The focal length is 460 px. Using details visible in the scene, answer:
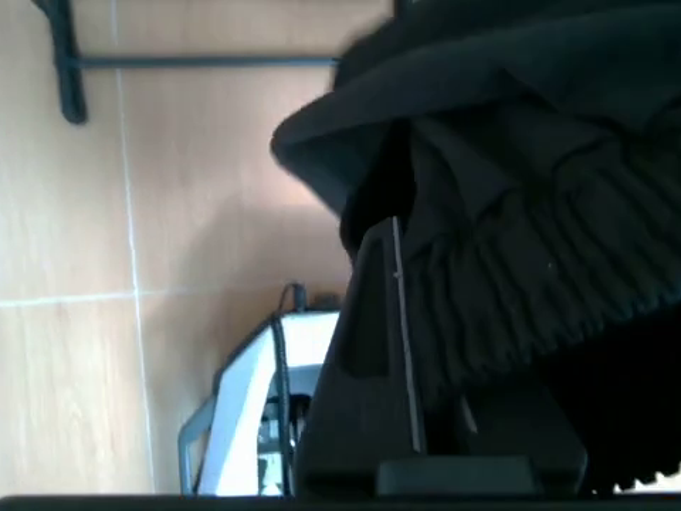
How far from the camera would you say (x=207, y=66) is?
106.5cm

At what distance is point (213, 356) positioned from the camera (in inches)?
43.45

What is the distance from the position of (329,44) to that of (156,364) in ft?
2.744

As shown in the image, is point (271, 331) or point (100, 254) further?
point (100, 254)

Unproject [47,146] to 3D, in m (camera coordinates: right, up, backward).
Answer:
(-0.610, 0.228, -1.022)

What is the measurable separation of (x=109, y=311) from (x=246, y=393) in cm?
40.3

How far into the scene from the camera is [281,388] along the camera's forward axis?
0.880 metres

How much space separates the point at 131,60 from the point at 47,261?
46.6 cm

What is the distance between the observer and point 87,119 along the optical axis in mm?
1032

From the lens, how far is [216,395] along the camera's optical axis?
88.5 centimetres

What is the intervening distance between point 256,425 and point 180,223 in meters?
0.477

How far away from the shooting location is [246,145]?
3.577 ft

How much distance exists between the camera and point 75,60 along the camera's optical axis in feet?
3.313

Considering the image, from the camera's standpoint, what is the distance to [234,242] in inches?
43.22

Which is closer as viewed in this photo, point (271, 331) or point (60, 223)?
point (271, 331)

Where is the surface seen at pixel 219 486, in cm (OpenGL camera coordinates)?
(-21.7, -41.8, -86.1)

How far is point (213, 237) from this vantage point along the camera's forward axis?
3.576 feet

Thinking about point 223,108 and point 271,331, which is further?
point 223,108

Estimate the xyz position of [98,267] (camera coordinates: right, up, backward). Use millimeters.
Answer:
(-519, -26, -1049)

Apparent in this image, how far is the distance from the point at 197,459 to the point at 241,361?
23.2cm

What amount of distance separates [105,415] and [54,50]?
775 mm
